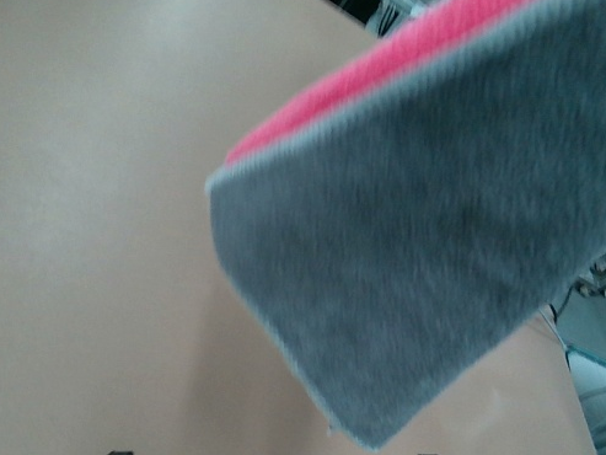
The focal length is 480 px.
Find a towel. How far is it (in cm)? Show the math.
Location: (433, 189)
Edges: (375, 47), (574, 276)
Span in pixels = sqrt((574 - 375)^2 + (276 - 47)^2) = 303 px
True span ≈ 14.5 cm
Distance from the camera = focal length * true span / span in pixels = 480 * 14.5 / 303 = 23.0 cm
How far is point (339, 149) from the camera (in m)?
0.231
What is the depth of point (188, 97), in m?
0.744
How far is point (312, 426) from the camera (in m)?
0.512
